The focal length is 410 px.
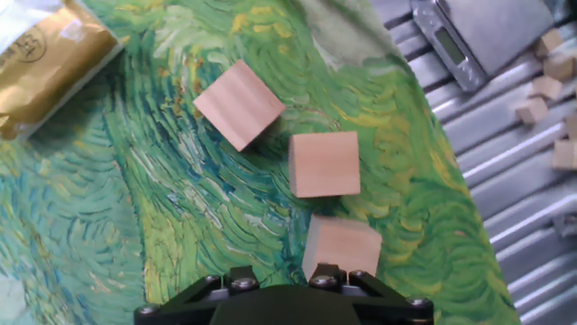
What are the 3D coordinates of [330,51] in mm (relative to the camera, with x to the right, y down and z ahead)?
(41, -112, 425)

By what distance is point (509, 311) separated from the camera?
0.463m

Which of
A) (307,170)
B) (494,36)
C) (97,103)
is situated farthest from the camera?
(494,36)

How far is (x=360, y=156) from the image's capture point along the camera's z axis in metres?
0.437

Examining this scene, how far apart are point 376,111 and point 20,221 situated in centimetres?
37.4

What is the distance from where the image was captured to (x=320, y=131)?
0.431 meters

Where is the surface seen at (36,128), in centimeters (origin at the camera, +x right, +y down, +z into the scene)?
(-24.1, -2.8, 38.7)

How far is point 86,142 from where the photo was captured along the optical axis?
40.1 cm

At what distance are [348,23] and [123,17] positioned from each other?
22.5cm

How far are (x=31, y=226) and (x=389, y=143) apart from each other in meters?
0.371

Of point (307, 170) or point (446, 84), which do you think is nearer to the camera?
point (307, 170)

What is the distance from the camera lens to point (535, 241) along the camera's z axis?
467mm

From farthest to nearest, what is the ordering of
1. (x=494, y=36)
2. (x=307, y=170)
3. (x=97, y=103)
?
(x=494, y=36) → (x=97, y=103) → (x=307, y=170)

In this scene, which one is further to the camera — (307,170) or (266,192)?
(266,192)

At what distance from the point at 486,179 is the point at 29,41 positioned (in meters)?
0.466

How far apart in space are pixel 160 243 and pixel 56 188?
11.3 centimetres

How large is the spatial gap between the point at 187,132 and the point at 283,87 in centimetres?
11.0

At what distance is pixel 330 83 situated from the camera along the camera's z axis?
43.1 cm

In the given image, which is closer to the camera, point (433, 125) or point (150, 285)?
point (150, 285)

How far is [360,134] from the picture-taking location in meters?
0.436

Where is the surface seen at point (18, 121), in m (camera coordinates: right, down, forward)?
(-0.235, -0.032, 0.352)

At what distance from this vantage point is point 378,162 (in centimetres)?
44.0

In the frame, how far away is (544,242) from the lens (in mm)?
468
